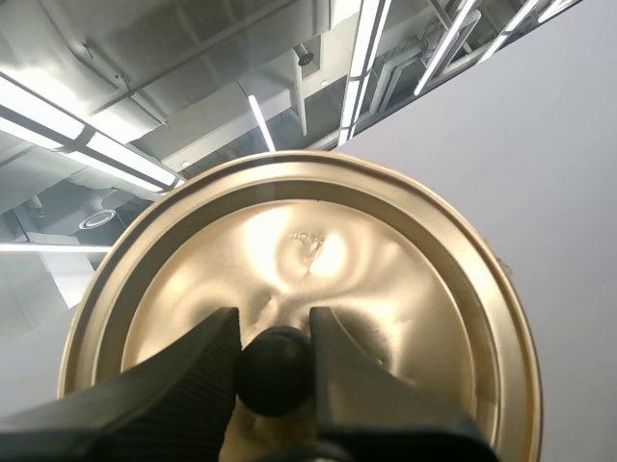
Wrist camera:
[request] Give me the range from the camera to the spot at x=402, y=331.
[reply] around 13 cm
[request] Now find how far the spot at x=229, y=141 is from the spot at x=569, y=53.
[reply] around 300 cm
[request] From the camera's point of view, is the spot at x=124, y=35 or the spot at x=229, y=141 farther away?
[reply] the spot at x=229, y=141
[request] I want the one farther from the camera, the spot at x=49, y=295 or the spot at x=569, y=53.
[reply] the spot at x=49, y=295
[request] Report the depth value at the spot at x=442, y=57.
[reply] around 324 cm
